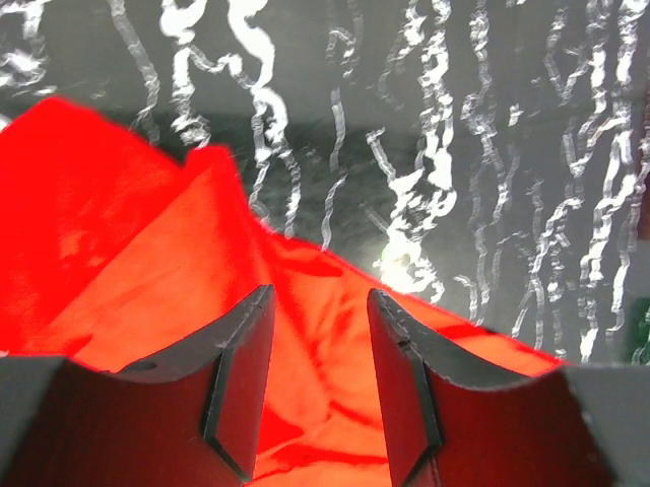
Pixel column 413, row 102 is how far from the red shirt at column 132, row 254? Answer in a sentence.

The distance from the red shirt at column 132, row 254 to pixel column 413, row 102 is 21.9 cm.

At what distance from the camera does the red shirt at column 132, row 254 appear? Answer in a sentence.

The distance between the lens and the red shirt at column 132, row 254 is 22.8 cm.

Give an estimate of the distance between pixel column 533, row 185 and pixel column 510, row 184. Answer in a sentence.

The 3D distance between pixel column 533, row 185 and pixel column 510, row 184 comes to 2.7 cm.

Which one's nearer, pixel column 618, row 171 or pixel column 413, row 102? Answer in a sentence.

In the comparison between pixel column 618, row 171 and pixel column 413, row 102, the closer to the camera is pixel column 413, row 102.

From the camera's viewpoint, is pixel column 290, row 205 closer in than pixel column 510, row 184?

yep

